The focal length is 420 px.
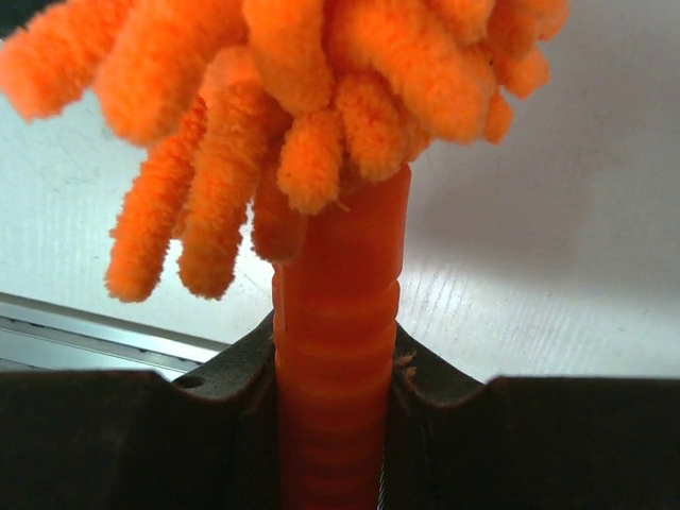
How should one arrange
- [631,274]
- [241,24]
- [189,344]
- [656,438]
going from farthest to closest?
[189,344]
[631,274]
[241,24]
[656,438]

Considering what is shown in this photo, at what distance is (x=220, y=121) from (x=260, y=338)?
57 millimetres

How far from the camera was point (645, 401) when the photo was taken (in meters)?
0.033

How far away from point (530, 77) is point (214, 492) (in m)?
0.086

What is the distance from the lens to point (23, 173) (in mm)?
218

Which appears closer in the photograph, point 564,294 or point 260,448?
point 260,448

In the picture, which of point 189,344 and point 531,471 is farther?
point 189,344

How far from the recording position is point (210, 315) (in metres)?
0.230

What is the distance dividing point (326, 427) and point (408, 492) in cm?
2.1

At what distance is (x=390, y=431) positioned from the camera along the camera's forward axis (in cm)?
8.2

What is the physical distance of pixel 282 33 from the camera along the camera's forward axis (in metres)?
0.053

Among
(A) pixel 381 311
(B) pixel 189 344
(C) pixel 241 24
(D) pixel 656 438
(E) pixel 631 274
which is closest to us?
(D) pixel 656 438

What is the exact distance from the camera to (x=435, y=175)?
19.5 centimetres

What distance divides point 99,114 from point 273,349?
0.174 metres

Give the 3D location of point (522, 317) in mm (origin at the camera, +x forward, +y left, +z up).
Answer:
(211, -92, -29)

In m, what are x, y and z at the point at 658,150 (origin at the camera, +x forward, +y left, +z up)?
(0.182, -0.139, 0.048)

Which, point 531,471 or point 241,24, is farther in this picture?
point 241,24

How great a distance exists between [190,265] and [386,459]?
0.195 feet

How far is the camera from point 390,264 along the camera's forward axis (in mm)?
79

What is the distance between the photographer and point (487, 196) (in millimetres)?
196

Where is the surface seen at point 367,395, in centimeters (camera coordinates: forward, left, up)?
(8.3, -0.6, -2.7)

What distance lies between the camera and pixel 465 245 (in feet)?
0.668

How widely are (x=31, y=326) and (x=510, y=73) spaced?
284 mm
